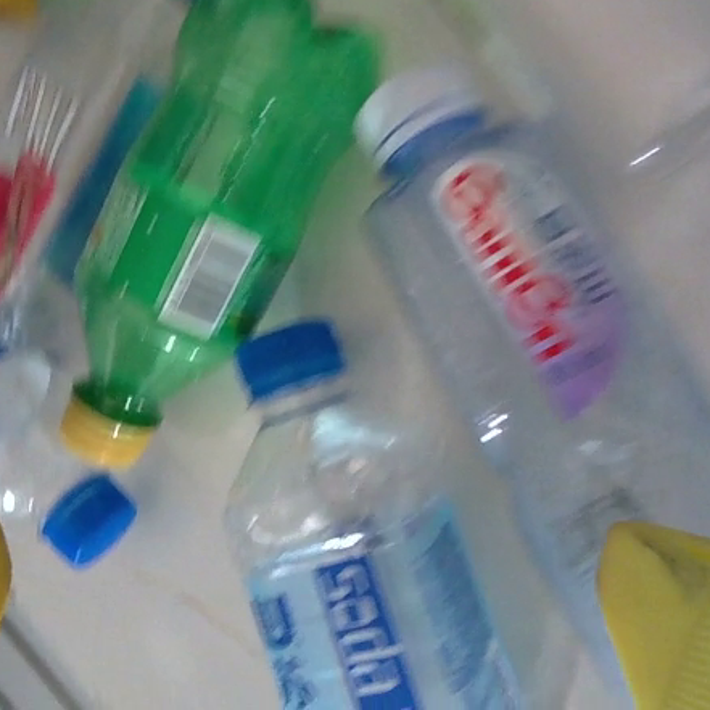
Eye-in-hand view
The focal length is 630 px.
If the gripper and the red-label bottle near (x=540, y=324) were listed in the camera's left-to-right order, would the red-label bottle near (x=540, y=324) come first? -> No
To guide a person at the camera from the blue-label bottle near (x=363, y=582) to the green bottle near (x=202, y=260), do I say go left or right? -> Left
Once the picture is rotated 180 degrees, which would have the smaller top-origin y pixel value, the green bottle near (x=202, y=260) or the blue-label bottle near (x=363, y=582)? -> The blue-label bottle
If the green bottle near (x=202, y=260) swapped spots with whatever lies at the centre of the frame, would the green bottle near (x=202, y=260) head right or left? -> Right
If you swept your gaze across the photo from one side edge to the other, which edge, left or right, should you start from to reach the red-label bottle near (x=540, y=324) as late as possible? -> Left
